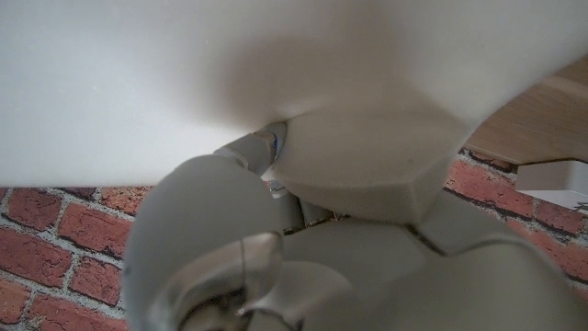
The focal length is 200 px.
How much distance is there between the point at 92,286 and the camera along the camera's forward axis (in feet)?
1.086

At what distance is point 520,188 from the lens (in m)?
0.353

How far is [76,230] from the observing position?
0.337 metres

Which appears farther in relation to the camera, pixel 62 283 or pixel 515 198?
pixel 515 198

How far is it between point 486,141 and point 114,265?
62.8 cm

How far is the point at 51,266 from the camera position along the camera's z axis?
331 mm

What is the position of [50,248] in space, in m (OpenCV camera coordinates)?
(-0.388, 0.116, 0.333)

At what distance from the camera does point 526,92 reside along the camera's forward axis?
21.8 centimetres

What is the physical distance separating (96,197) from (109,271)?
4.52 inches

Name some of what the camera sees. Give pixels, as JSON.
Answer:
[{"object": "foam", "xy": [184, 83]}]

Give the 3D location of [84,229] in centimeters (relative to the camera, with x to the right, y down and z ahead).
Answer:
(-33.7, 8.8, 33.7)

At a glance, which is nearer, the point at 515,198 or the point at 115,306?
the point at 115,306

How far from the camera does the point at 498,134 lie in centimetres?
30.1

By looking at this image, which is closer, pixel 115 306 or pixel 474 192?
pixel 115 306

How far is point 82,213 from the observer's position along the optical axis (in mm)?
339

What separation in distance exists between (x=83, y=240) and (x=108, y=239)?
41mm

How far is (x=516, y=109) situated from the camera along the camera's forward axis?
245 millimetres

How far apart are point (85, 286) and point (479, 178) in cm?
69.5
